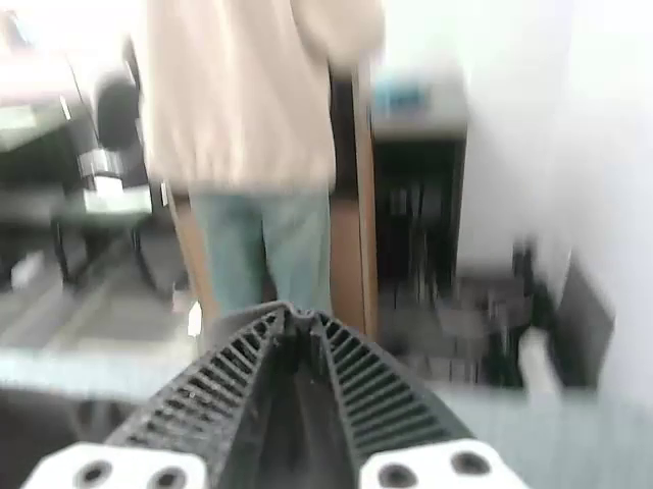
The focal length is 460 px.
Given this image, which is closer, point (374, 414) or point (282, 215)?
point (374, 414)

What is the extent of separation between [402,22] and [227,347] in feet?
5.18

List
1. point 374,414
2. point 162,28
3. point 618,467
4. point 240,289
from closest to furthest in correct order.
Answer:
point 374,414, point 618,467, point 162,28, point 240,289

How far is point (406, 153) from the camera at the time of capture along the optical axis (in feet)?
5.24

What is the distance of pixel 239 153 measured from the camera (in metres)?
0.90

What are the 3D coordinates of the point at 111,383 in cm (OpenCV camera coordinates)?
(-27.1, 16.9, 56.2)

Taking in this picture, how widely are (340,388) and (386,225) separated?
5.538ft

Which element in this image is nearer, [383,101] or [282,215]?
[282,215]

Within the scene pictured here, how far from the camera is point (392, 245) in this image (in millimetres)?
1812

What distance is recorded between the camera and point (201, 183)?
0.96 metres

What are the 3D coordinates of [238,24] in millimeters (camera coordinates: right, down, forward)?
(-163, -373, 782)

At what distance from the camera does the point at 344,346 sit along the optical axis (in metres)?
0.11

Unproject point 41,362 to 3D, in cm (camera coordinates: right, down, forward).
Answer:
(-39.0, 15.6, 61.2)

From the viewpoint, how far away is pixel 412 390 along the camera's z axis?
0.10 meters

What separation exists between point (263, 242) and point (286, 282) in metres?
0.11

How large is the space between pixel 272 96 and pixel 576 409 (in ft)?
2.25

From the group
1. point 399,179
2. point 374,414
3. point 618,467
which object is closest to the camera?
point 374,414

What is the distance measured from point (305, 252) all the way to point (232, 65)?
1.407 feet

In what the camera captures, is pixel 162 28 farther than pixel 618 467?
Yes

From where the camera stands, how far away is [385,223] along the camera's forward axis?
1.77m

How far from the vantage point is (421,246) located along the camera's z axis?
1801 millimetres

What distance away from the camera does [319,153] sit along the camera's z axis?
94.3cm

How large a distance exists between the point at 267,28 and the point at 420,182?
0.98m
